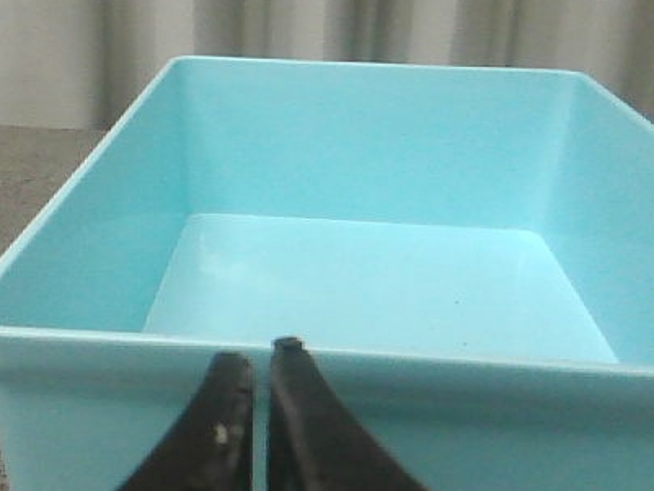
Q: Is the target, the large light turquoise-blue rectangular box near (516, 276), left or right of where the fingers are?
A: Right, no doubt.
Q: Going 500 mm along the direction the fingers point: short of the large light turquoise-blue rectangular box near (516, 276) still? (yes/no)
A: No.
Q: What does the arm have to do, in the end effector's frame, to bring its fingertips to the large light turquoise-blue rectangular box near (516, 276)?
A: You'd move 142 mm right, 108 mm down and 293 mm forward.
